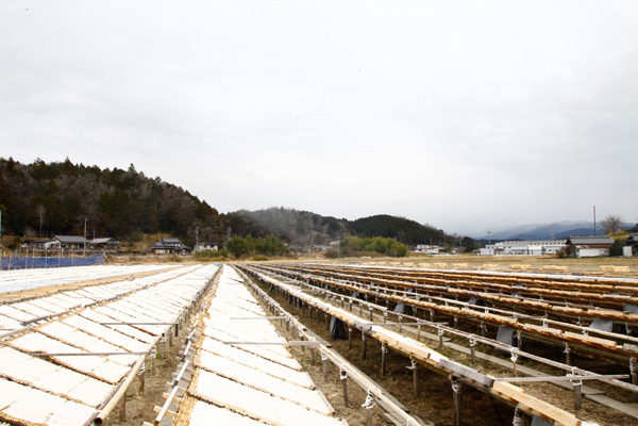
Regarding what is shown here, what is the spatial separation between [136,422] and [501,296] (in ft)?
30.0

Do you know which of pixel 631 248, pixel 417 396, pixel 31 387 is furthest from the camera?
pixel 631 248

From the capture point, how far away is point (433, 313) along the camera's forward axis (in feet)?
33.4

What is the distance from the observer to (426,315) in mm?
13297

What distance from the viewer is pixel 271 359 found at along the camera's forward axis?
5324 millimetres

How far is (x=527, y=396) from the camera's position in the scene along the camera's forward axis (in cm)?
349

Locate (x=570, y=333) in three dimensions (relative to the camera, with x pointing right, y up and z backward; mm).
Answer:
(3942, -1892, -6020)

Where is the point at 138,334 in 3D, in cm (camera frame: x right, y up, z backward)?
(-347, -234, -739)

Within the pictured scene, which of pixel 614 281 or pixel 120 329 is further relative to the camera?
pixel 614 281

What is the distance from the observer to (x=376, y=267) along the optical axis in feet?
103

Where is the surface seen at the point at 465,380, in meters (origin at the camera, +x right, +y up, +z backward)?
(1.66, -1.90, -4.37)

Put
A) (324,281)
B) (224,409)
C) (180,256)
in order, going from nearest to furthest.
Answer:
1. (224,409)
2. (324,281)
3. (180,256)

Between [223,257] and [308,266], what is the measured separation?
3858 cm

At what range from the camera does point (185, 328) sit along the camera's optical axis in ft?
37.3

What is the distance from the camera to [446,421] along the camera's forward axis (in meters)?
5.55

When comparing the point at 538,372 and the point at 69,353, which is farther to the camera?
the point at 538,372

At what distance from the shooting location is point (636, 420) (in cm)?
480

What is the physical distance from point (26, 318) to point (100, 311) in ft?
4.50

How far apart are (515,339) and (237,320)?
19.3ft

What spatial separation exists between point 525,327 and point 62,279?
754 inches

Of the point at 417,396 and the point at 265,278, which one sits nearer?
the point at 417,396

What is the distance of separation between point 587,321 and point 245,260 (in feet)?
238

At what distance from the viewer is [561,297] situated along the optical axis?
10.1 metres
